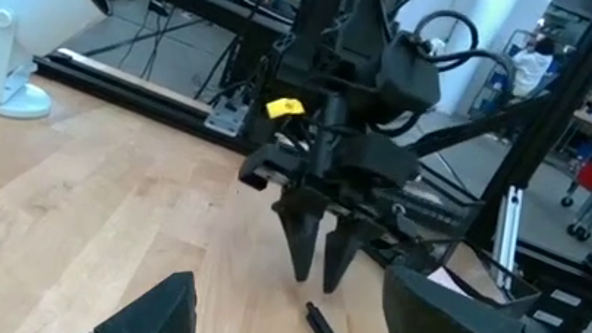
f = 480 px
**Question:** Next: the spot at pixel (261, 22) or the spot at pixel (251, 223), which is closer to the camera?
**Answer:** the spot at pixel (251, 223)

**Question:** Can you tell me which is farther away, the spot at pixel (72, 226) or the spot at pixel (3, 97)?
**Answer:** the spot at pixel (3, 97)

**Question:** What's the additional depth of the spot at pixel (62, 109) compared with the spot at pixel (311, 150)?
**Answer:** 5.9 in

**Question:** need distance the spot at pixel (72, 226) to the spot at pixel (261, 22)
**Answer:** 35.7 in

